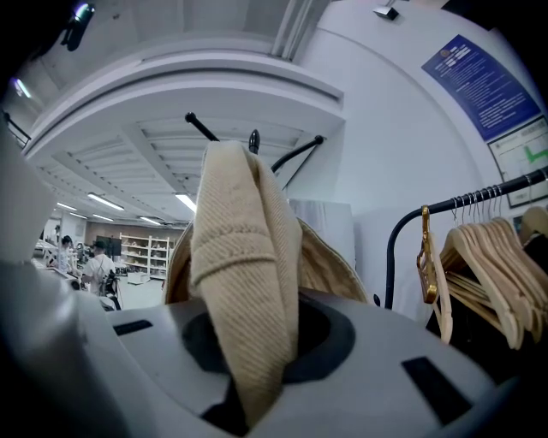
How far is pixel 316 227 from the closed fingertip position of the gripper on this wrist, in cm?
49.3

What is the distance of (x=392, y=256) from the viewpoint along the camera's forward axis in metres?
0.300

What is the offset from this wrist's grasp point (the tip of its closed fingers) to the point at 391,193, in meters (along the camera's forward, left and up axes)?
(0.371, -0.559, 0.177)

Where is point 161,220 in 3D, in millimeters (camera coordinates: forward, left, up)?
(4072, 4351, -2)

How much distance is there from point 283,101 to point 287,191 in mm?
1313

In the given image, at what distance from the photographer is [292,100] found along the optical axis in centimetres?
65.5

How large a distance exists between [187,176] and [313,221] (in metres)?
2.286

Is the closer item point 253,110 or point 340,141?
point 253,110

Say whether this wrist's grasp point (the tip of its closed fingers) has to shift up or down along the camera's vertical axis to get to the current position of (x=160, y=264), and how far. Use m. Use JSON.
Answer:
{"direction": "down", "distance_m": 1.852}

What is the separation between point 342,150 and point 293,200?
641mm

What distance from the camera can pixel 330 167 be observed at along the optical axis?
0.948 m

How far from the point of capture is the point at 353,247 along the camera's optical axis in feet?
1.912

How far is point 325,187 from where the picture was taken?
3.335 ft

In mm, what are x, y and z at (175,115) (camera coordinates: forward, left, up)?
(669, 735, 783)

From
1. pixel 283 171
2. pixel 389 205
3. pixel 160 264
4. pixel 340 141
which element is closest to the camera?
pixel 389 205

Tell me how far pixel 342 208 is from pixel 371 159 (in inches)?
13.45

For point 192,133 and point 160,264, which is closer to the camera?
point 192,133

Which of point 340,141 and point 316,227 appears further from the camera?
point 340,141

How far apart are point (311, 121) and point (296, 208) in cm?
75.7

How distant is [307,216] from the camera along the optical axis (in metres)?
0.562

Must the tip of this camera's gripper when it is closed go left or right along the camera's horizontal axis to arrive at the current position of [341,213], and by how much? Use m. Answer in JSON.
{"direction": "right", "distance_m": 0.345}

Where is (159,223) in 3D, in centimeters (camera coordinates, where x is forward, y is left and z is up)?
(415.8, 454.5, -13.8)

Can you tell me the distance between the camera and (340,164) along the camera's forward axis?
84.4 cm

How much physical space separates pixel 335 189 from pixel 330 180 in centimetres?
10.5

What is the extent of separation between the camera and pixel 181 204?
2.851 metres

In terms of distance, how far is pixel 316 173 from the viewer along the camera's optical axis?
3.832 feet

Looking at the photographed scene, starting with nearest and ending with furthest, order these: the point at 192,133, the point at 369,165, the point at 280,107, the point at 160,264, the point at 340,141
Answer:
1. the point at 369,165
2. the point at 280,107
3. the point at 340,141
4. the point at 192,133
5. the point at 160,264
